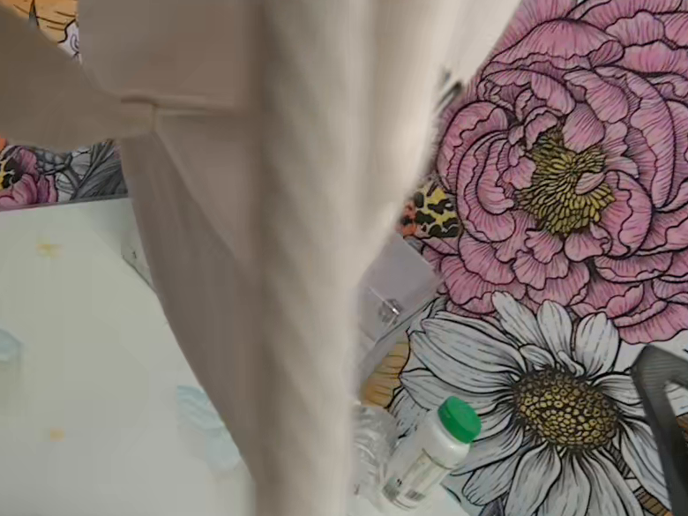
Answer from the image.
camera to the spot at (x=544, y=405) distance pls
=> Roughly 0.650 metres from the viewpoint.
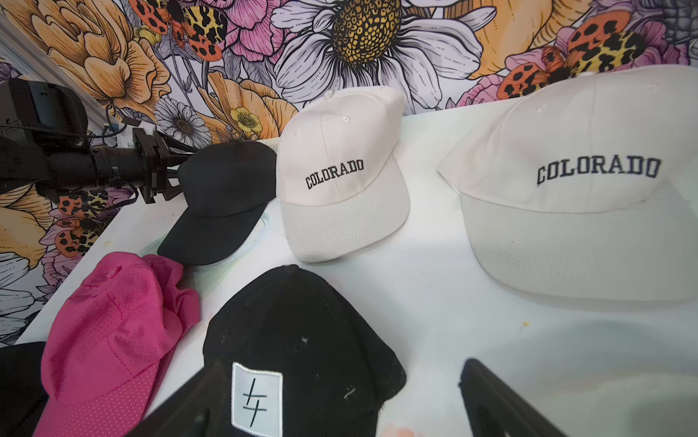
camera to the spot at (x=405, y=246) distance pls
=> Roughly 0.280 metres from the viewpoint.
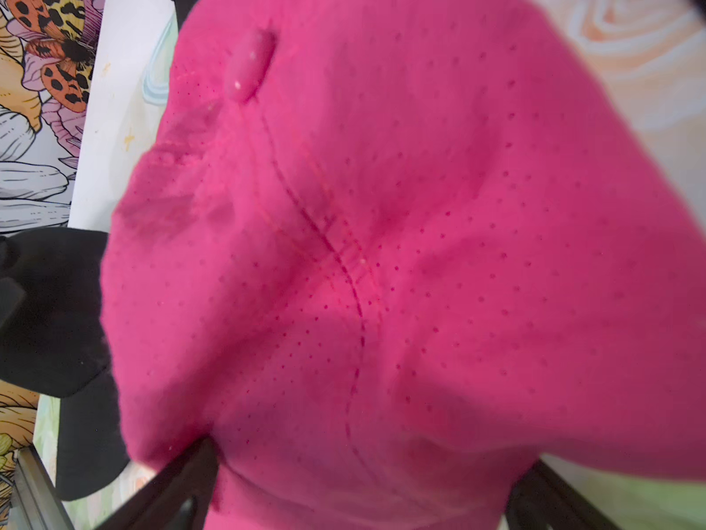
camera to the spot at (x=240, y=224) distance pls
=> Roughly 0.070 metres from the viewpoint.
